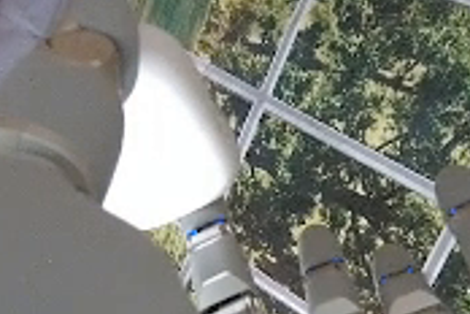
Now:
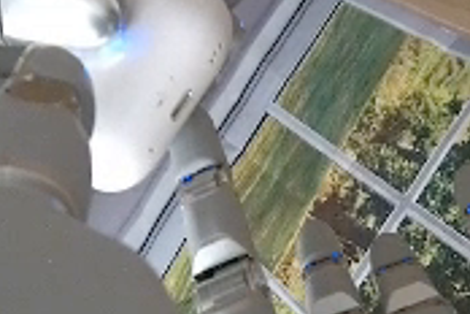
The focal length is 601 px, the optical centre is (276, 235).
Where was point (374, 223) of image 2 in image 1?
[235, 123]
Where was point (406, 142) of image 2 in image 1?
[254, 35]
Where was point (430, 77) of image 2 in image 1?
out of view
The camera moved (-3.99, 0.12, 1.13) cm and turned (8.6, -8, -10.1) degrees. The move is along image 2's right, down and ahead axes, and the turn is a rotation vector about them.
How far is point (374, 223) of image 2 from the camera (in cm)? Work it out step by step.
Same point in image 1: (235, 123)
Lens distortion: small, but non-square pixels can throw off triangulation
Estimated depth ≈ 54.4 cm
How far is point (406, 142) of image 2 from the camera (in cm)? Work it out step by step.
Same point in image 1: (254, 35)
Lens distortion: small, but non-square pixels can throw off triangulation
Estimated depth ≈ 54.9 cm
